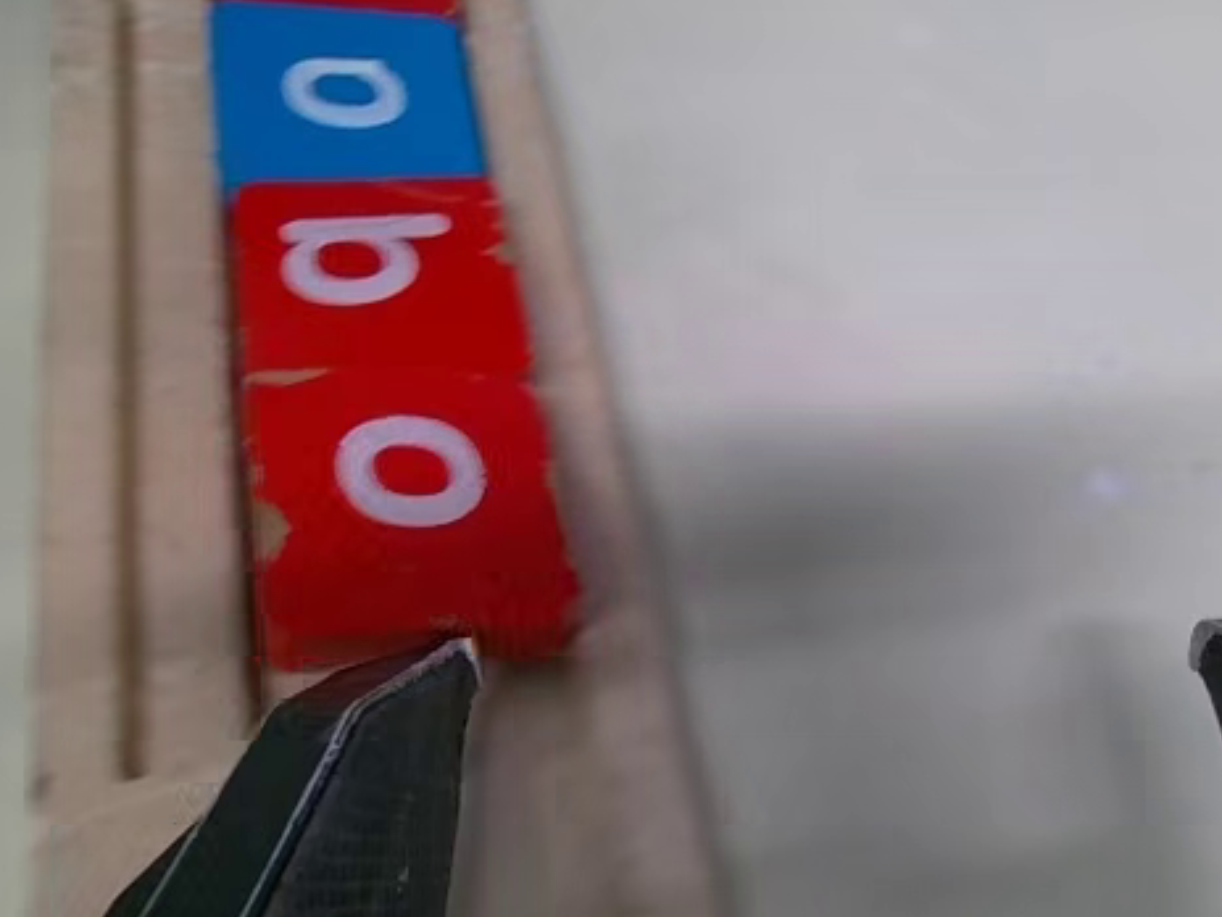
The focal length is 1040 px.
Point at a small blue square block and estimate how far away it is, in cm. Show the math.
Location: (330, 93)
Opposite edges: (217, 98), (467, 79)
Size in pixels = √((467 - 217)² + (98 - 79)²) = 251 px
Real size ≈ 3.2 cm
Distance = focal length × real size / size in pixels = 1040 × 3.2 / 251 = 13.3 cm
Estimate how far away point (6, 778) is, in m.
0.10
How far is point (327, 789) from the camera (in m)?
0.07
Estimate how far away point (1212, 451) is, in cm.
15.3
